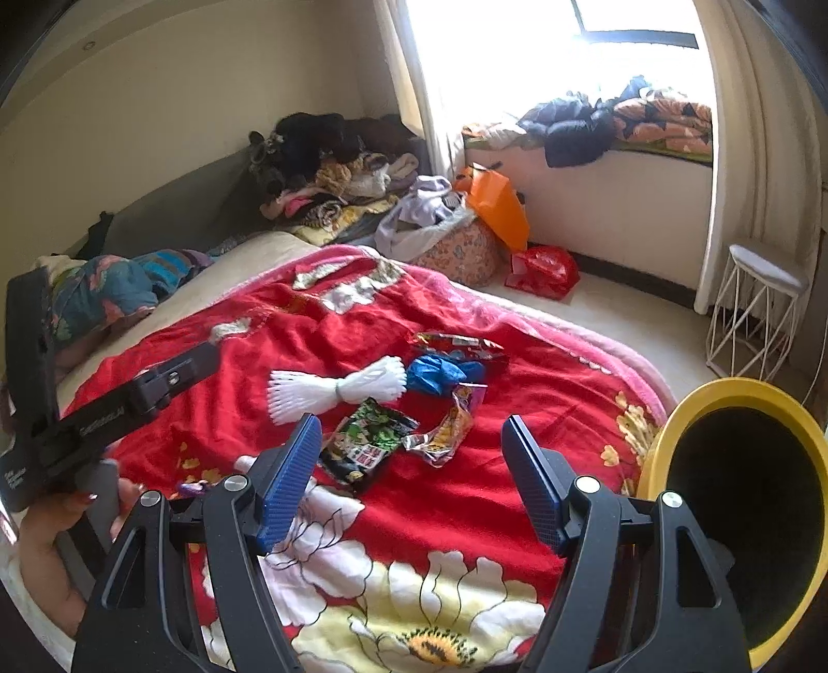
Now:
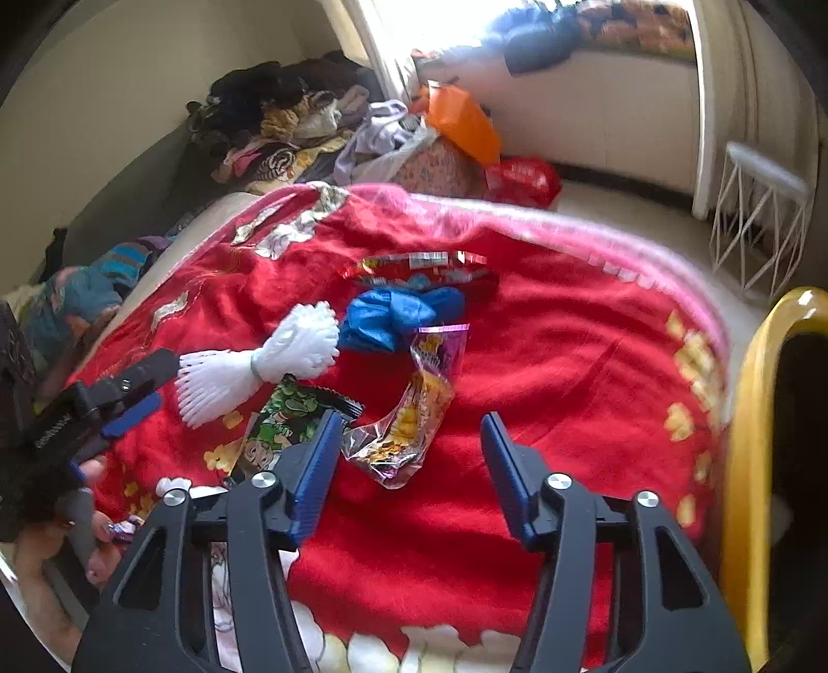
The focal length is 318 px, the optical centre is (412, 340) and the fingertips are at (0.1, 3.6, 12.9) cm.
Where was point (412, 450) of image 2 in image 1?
[447, 448]
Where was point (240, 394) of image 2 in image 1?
[322, 406]
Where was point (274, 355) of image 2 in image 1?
[360, 384]
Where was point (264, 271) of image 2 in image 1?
[333, 321]
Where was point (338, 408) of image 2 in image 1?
[401, 422]
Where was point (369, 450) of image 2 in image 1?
[421, 447]
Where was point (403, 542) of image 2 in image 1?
[434, 502]
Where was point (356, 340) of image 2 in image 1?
[417, 384]
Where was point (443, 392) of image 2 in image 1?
[468, 421]
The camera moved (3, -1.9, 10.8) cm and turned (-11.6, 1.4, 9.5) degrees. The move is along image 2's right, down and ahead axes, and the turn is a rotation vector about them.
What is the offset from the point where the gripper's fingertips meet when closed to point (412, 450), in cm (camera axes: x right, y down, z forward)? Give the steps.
Match in image 1: (447, 448)
Lens distortion: small
Corrected for the turn = (447, 448) rotated by (11.6, -1.4, -9.5) degrees = (449, 374)
Disparity in y = 374 - 450 = -76 px
Pixels from centre = 374 - 340 = 34 px
Depth = (focal length * move down - pixels from centre * move ahead) / disparity = (318 * (-1.9) - 34 * 10.8) / (-76) = (-604.2 - 367.2) / (-76) = -971.4 / (-76) = 12.8 cm
Right of the camera ~ 0.0 cm
Down from the camera ~ 4.6 cm
Offset = (right, down, depth) - fingertips = (0.0, 4.6, 12.8) - (0.1, 3.6, 12.9) = (-0.1, 1.0, -0.1) cm
Would the fingertips close on that exact spot? yes
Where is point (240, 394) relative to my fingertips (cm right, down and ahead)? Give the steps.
Match in image 1: (322, 406)
Lens distortion: too large to triangulate
Estimated depth ~ 18.9 cm
Right of the camera ~ -11.5 cm
Down from the camera ~ 3.6 cm
Offset = (right, down, depth) - fingertips = (-11.5, 3.6, 18.9) - (0.1, 3.6, 12.9) = (-11.6, 0.0, 6.0) cm
Would the fingertips close on that exact spot? no
